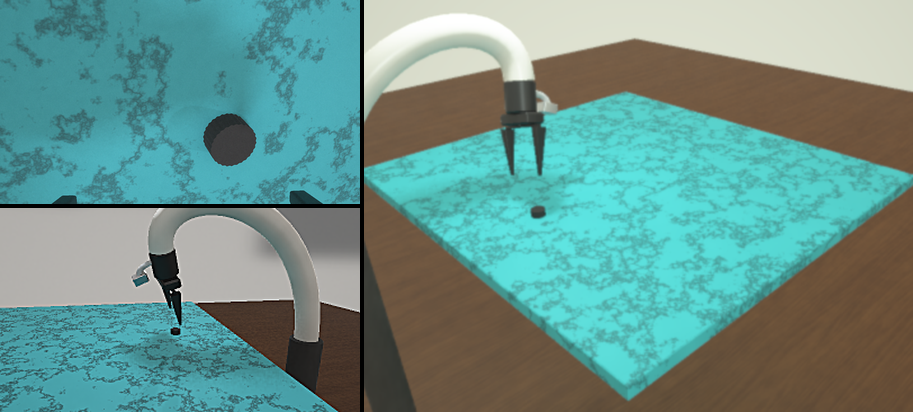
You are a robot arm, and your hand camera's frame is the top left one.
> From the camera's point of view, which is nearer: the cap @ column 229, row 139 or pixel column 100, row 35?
pixel column 100, row 35
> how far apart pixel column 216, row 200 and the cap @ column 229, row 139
2.7 in
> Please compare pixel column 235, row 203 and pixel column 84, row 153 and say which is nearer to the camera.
pixel column 84, row 153
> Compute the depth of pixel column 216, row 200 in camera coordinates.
10.0 in
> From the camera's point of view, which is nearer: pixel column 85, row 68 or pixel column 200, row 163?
pixel column 85, row 68
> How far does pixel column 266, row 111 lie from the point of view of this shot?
9.0 in
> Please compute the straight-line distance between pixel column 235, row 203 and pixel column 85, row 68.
6.4 in
